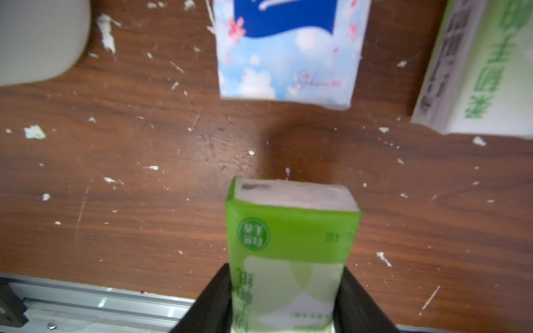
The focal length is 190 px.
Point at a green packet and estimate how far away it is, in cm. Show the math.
Location: (291, 230)
Edge pixels: (228, 254), (349, 254)
Apparent size = 349 - 228 = 121 px
True size: about 4.6 cm
Depth = focal length * true size / apparent size = 190 * 4.6 / 121 = 7.2 cm
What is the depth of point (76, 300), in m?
0.194
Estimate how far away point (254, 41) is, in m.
0.067
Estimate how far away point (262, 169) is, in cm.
11.9
